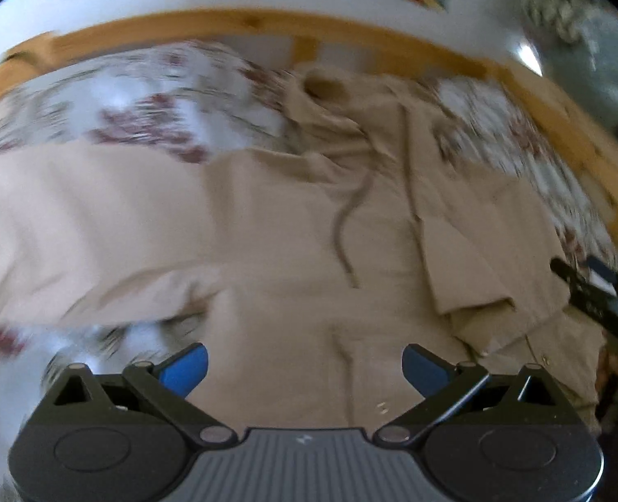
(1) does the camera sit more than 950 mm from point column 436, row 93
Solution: no
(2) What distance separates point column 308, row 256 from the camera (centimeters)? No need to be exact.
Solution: about 32 cm
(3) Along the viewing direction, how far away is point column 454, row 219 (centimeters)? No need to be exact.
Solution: about 39 cm
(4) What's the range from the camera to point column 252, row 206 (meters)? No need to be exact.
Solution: about 0.34 m
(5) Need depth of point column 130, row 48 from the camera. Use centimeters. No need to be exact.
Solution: about 37 cm
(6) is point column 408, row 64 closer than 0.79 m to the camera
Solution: yes
